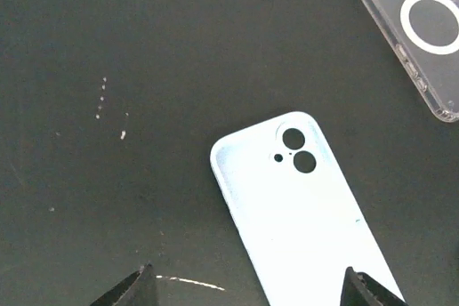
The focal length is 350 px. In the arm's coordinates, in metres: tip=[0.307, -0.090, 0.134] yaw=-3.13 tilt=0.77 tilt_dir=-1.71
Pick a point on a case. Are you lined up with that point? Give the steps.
Case: pixel (433, 33)
Where the gripper would land if lowered straight down: (220, 286)
Error right in the image: about 0.167 m
Error up in the image: about 0.198 m
Image right, in the arm's axes = (cos(yaw), sin(yaw)) = (cos(-3.13), sin(-3.13)) = (-1.000, -0.012)
Image up, in the arm's axes = (-sin(yaw), cos(yaw)) = (0.012, -1.000)
Move = error right * image right + error up * image up = 0.167 * (-1.000, -0.012) + 0.198 * (0.012, -1.000) = (-0.165, -0.200) m
Goal = tip + move = (0.307, -0.090) + (-0.165, -0.200) = (0.142, -0.290) m
Length of the move = sqrt((-0.165)^2 + (-0.200)^2) = 0.259 m
Lined up (within 0.02 m)? 0.259 >= 0.02, so no
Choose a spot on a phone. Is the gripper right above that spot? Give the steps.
Phone: pixel (304, 231)
Where the gripper would land if lowered straight down: (220, 286)
Error right in the image: about 0.053 m
Error up in the image: about 0.034 m
Image right, in the arm's axes = (cos(yaw), sin(yaw)) = (cos(-3.13), sin(-3.13)) = (-1.000, -0.012)
Image up, in the arm's axes = (-sin(yaw), cos(yaw)) = (0.012, -1.000)
Move = error right * image right + error up * image up = 0.053 * (-1.000, -0.012) + 0.034 * (0.012, -1.000) = (-0.053, -0.035) m
Goal = tip + move = (0.307, -0.090) + (-0.053, -0.035) = (0.254, -0.125) m
Length of the move = sqrt((-0.053)^2 + (-0.035)^2) = 0.064 m
Lined up (within 0.02 m)? 0.064 >= 0.02, so no
